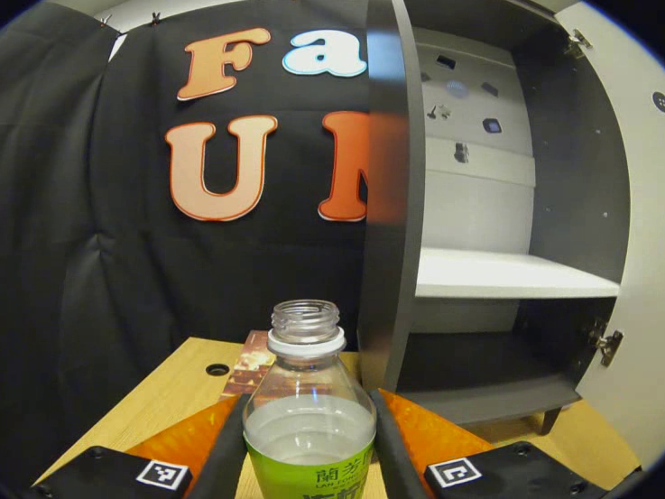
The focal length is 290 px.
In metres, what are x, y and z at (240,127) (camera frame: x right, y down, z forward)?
(-0.240, -0.378, 0.689)

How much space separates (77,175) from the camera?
1.966ft

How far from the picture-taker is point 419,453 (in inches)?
2.90

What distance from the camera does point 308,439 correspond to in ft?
0.286

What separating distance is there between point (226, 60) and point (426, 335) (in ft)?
3.314

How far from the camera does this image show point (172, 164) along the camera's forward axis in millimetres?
712

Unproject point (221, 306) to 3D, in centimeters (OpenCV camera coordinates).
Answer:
(-31.9, 18.5, 77.1)

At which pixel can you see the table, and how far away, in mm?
(157,398), 422 mm

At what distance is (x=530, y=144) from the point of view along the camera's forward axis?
0.520m

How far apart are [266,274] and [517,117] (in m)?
0.794

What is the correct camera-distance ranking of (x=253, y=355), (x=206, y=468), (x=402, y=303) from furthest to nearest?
1. (x=253, y=355)
2. (x=402, y=303)
3. (x=206, y=468)

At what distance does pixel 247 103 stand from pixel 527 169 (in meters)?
0.737

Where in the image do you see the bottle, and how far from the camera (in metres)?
(309, 443), 0.086 metres

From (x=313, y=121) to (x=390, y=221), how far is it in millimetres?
496

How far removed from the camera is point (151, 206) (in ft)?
2.435

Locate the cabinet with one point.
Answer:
(392,208)

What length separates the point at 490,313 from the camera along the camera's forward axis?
0.546m

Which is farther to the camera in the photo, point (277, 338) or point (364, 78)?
point (364, 78)

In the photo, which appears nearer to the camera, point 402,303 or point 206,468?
point 206,468

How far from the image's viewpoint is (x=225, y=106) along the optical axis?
69.1 centimetres
